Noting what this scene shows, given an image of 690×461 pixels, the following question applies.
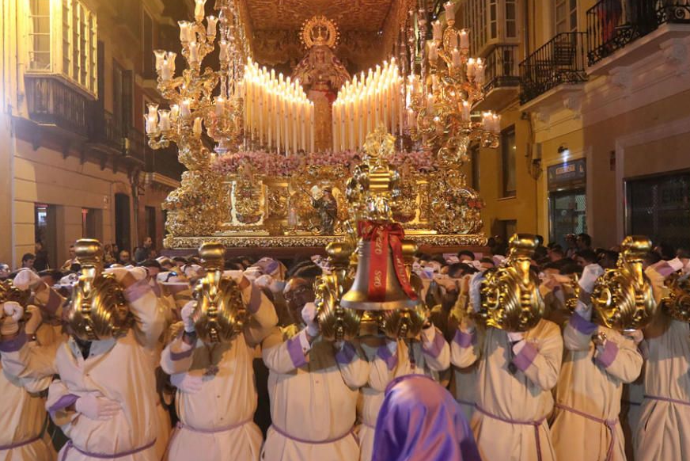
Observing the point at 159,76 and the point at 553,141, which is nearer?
the point at 159,76

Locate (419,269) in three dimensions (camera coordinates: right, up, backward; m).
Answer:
(0.56, -0.29, -4.66)

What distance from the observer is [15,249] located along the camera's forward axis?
11780 mm

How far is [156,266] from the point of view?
5587mm

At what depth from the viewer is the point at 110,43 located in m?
17.7

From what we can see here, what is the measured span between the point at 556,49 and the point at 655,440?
10395mm

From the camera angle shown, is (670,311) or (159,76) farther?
(159,76)

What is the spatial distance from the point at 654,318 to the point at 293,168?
5339 mm

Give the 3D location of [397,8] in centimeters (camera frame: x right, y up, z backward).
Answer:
(81, 342, -963)

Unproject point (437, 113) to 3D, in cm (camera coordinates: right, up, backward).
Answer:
(112, 142, -760)

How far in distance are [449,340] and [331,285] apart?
3.71ft

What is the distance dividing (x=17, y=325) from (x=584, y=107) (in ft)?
37.6

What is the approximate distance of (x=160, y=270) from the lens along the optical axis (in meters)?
5.24

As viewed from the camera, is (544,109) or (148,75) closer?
(544,109)

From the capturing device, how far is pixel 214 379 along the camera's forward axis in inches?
130

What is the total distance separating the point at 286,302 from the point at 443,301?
0.97 m

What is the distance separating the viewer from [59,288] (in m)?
4.06

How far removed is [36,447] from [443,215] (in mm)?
5490

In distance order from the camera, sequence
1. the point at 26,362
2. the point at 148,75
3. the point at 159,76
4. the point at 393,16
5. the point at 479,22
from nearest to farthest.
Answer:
the point at 26,362, the point at 159,76, the point at 393,16, the point at 479,22, the point at 148,75

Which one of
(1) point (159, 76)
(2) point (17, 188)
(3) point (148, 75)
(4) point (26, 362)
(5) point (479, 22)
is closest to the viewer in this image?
(4) point (26, 362)

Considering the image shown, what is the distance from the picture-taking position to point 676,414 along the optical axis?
3.51 meters

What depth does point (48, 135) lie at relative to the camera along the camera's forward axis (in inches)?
527

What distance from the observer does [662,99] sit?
9.76 m
